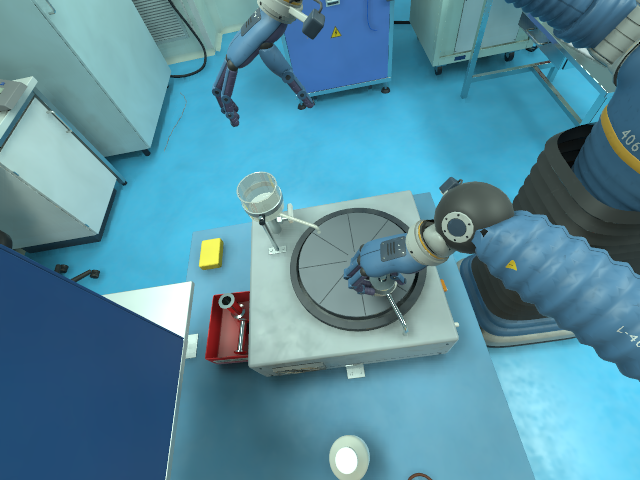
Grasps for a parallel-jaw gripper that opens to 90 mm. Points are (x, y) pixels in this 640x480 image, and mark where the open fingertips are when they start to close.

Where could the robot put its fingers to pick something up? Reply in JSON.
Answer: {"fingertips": [[338, 442], [358, 477]]}

